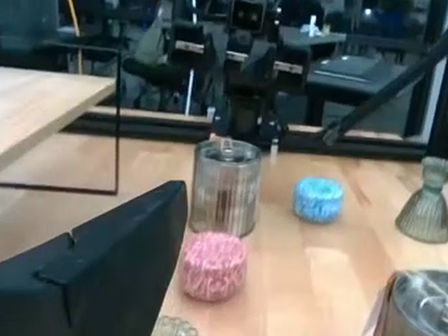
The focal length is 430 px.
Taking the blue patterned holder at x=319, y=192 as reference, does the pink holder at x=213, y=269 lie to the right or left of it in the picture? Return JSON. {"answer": "left"}
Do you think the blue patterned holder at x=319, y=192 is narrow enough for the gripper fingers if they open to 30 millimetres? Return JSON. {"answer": false}
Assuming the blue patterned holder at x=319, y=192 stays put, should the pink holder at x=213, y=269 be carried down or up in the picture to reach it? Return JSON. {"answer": "up"}
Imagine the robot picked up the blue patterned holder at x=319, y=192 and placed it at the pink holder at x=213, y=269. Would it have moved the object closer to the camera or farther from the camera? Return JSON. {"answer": "closer"}
